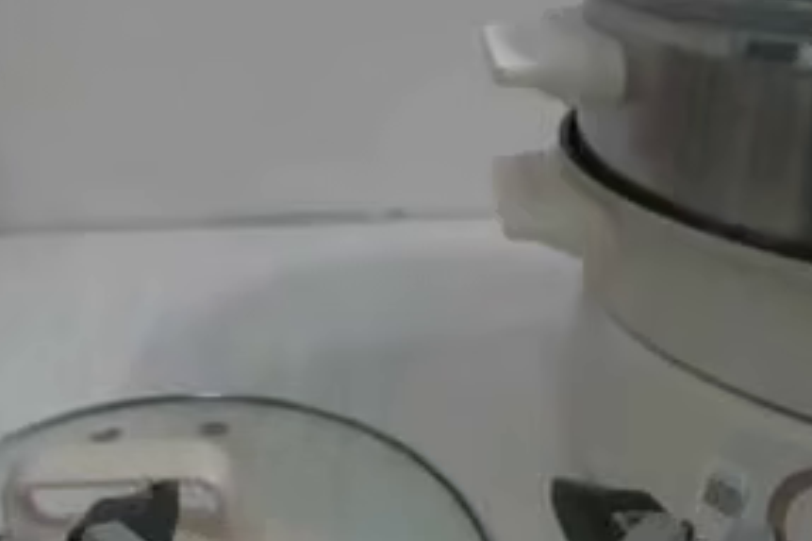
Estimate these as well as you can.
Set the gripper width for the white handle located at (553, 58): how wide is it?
Approximately 45 mm.

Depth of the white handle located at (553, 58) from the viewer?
Approximately 331 mm.

